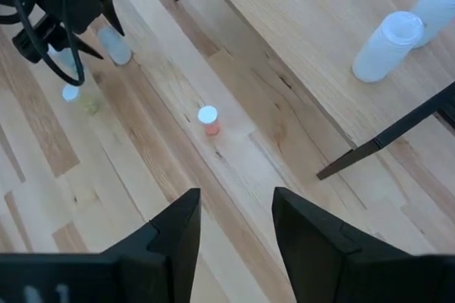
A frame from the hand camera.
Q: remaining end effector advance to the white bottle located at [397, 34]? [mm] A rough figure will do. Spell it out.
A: one hundred forty-one millimetres
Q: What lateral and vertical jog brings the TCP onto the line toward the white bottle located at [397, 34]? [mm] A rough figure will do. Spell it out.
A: one hundred thirty-eight millimetres right, sixty-eight millimetres up
